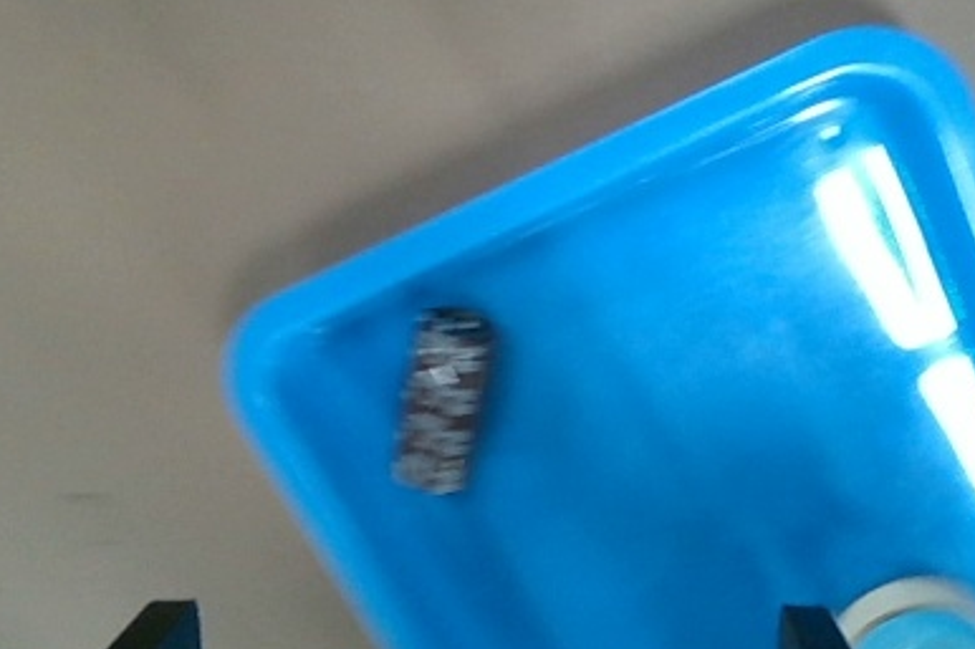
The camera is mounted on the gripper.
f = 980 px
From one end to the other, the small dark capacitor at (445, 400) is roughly 6.7 centimeters.
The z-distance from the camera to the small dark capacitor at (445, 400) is 33.6 centimeters.
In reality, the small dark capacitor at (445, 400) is 2.9 centimeters wide.
